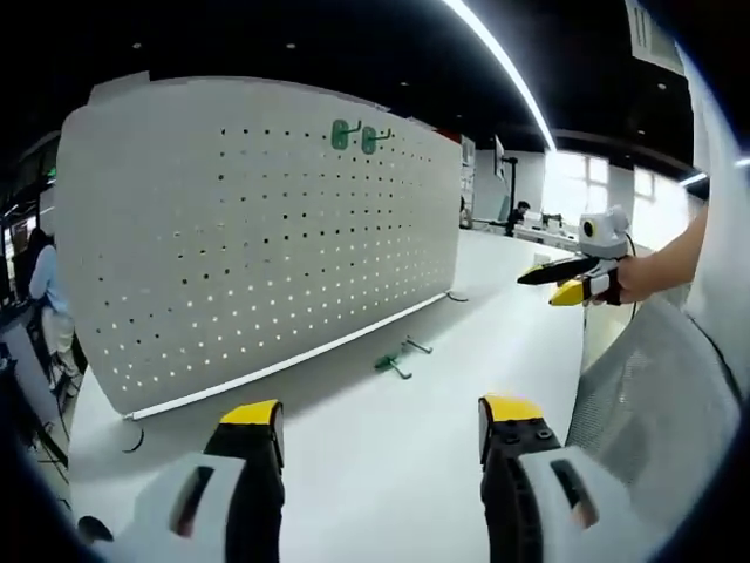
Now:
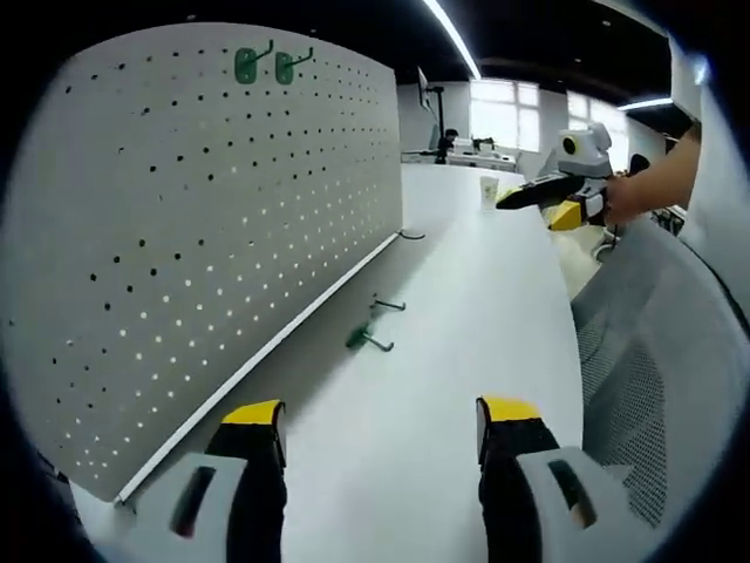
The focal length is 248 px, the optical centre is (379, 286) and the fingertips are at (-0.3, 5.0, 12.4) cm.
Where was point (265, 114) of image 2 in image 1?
[350, 176]
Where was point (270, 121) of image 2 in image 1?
[353, 182]
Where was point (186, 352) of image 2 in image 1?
[231, 337]
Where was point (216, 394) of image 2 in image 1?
[245, 377]
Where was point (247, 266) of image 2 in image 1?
[299, 291]
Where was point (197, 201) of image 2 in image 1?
[274, 231]
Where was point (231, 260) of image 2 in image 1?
[287, 282]
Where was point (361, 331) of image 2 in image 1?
[389, 359]
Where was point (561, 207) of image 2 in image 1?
[565, 284]
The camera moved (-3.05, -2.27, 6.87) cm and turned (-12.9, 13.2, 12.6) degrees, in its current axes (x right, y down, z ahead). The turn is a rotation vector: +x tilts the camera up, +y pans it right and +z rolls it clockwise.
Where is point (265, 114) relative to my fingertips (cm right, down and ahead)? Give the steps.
In image 1: (350, 176)
Lens distortion: too large to triangulate
Depth by eye: about 18.6 cm
Right of the camera: about -11.5 cm
Down from the camera: about -17.4 cm
Offset = (right, down, depth) - fingertips = (-11.5, -17.4, 18.6) - (-0.3, 5.0, 12.4) = (-11.2, -22.4, 6.2) cm
Between the fingers? no
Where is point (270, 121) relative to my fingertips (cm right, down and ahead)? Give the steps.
In image 1: (353, 182)
Lens distortion: too large to triangulate
Depth by eye: about 19.4 cm
Right of the camera: about -11.2 cm
Down from the camera: about -16.9 cm
Offset = (right, down, depth) - fingertips = (-11.2, -16.9, 19.4) - (-0.3, 5.0, 12.4) = (-10.9, -21.9, 7.0) cm
Between the fingers? no
